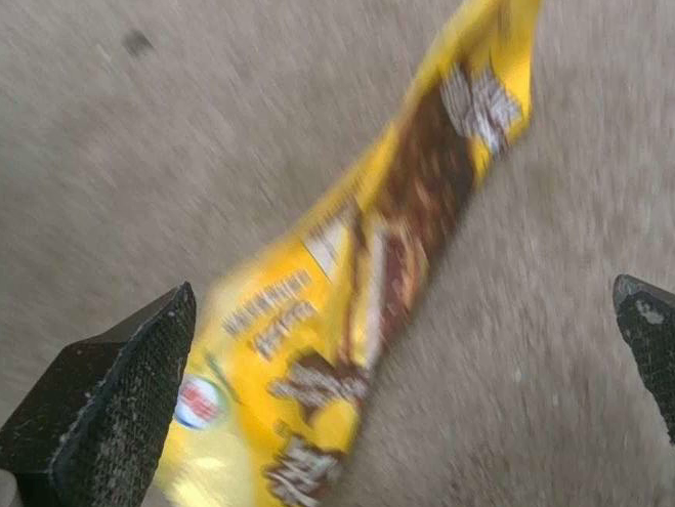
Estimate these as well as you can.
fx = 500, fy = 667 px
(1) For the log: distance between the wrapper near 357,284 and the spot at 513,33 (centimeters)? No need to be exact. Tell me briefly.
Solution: Close to 10 centimetres.
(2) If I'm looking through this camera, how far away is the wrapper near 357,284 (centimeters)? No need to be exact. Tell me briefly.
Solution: Its depth is about 18 centimetres.
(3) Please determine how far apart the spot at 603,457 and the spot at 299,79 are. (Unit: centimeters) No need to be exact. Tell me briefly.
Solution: 19 centimetres
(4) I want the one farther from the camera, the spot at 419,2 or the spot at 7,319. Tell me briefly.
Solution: The spot at 419,2, it's more distant.
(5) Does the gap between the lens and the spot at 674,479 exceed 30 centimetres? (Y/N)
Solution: N.
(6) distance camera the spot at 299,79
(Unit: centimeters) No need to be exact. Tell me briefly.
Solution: Roughly 25 centimetres from the viewpoint.
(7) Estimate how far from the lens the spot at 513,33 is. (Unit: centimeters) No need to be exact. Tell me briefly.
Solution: Roughly 20 centimetres from the viewpoint.
